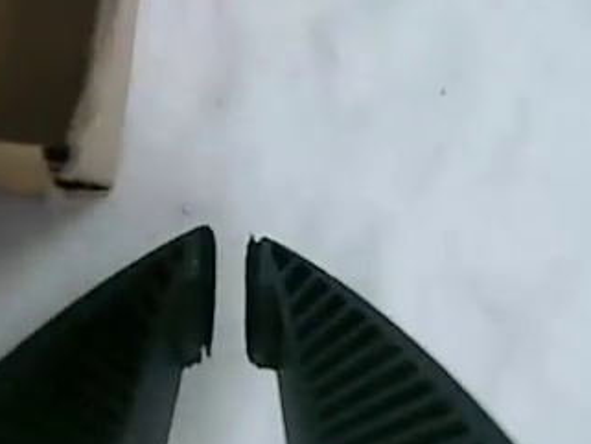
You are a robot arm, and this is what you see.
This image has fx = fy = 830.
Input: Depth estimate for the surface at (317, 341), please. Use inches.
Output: About 4.5 inches.
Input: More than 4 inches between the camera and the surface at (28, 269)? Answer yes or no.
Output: Yes.
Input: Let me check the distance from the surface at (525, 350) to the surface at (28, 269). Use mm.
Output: About 95 millimeters.
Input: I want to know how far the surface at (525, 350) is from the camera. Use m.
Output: About 0.164 meters.
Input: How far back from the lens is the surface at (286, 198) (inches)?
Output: About 6.2 inches.
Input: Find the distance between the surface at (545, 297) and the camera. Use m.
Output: About 0.164 meters.
